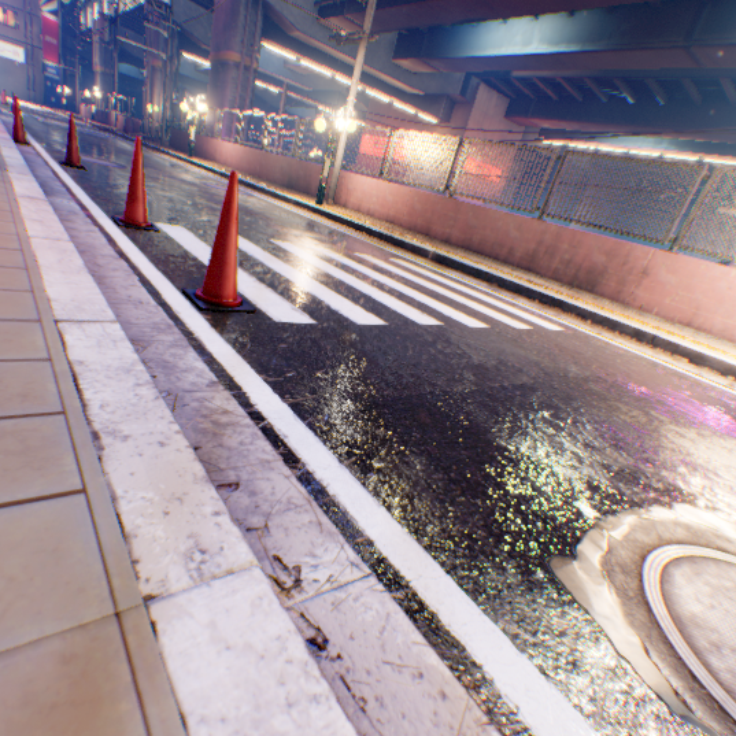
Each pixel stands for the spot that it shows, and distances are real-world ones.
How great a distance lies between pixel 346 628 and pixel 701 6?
23.2 m

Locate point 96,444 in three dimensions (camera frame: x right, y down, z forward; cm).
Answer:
(-70, 20, 109)

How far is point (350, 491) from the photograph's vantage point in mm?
1538

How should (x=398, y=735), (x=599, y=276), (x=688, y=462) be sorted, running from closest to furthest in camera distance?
(x=398, y=735), (x=688, y=462), (x=599, y=276)

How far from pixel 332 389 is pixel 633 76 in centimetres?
3106

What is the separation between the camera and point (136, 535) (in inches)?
34.3

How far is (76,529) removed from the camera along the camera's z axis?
2.77 ft

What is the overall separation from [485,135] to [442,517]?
38.5 meters

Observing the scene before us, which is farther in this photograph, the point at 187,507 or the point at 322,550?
the point at 322,550

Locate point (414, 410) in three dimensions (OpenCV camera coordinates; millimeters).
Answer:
(241, 230, 2307)

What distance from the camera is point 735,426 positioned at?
3637 millimetres

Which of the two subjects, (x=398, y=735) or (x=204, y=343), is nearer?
(x=398, y=735)

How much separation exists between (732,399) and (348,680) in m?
5.16

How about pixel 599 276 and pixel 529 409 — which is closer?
pixel 529 409

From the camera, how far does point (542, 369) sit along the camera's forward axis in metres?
3.70

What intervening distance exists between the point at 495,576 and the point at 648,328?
615 cm

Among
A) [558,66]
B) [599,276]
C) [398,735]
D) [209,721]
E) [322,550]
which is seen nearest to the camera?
[209,721]

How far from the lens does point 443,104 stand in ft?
109

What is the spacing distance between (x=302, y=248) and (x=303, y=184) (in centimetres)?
1042

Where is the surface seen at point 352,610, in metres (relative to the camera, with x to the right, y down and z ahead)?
(-0.04, 0.62, 1.08)

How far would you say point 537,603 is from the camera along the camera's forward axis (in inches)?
50.8

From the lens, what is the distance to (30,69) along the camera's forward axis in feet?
171

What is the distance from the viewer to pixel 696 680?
1194 mm
